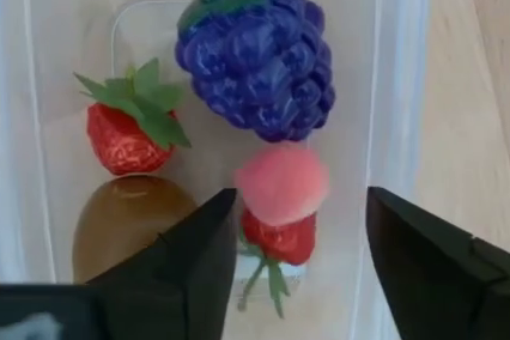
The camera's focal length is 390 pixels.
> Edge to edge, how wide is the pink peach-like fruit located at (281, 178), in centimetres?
2.9cm
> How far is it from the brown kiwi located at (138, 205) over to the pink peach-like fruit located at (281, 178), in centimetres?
4.9cm
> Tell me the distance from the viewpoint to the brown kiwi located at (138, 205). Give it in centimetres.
12.9cm
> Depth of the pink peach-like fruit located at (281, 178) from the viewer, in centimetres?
12.4cm
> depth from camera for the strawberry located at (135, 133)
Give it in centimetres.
12.9cm
